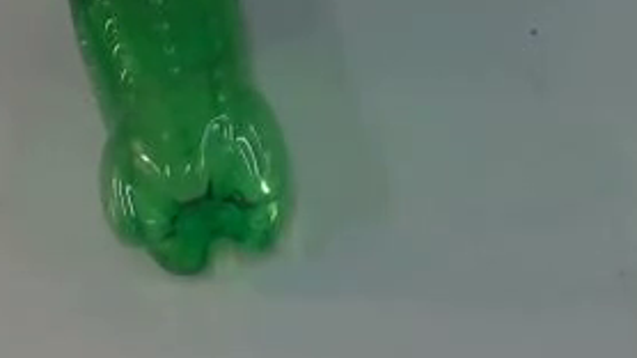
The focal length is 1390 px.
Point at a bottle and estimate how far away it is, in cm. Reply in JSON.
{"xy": [195, 177], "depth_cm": 43.3}
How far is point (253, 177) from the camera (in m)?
0.443
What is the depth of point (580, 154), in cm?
49.3
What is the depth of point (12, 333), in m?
0.453
